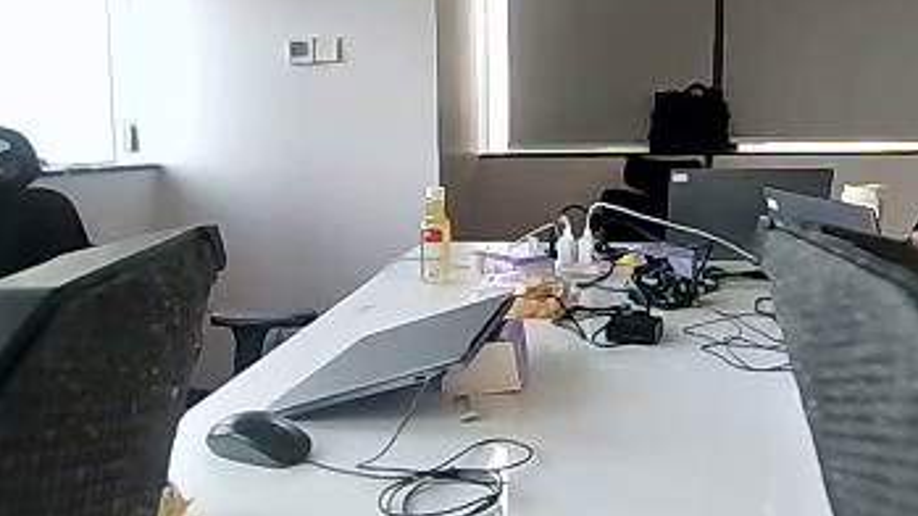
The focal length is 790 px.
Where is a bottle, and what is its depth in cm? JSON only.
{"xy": [435, 225], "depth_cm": 154.7}
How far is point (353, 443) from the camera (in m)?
0.79
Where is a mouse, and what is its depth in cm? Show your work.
Location: (266, 440)
Opposite edges: (210, 430), (311, 447)
Size in the image = √((311 − 210)² + (447 − 430)²) = 102 px
True size ≈ 9.8 cm
Distance = focal length × true size ÷ size in the image = 790 × 9.8 ÷ 102 = 75.9 cm
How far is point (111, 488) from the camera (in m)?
0.07
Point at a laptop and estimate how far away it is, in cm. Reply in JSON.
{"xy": [372, 369], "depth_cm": 89.7}
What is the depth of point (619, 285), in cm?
147.6
